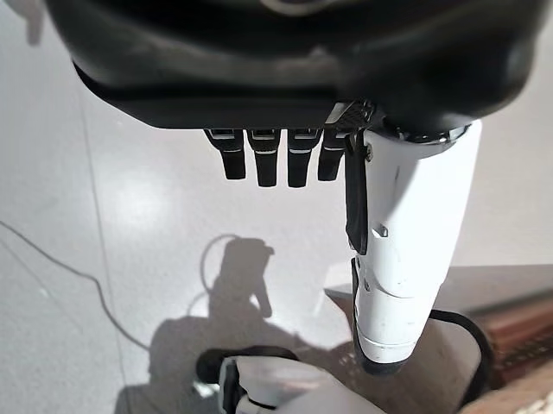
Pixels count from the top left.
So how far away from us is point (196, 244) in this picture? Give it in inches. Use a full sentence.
Point (196, 244) is at a depth of 22.5 inches.

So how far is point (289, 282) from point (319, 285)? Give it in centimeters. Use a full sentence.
Point (319, 285) lies at a distance from point (289, 282) of about 6.3 centimeters.

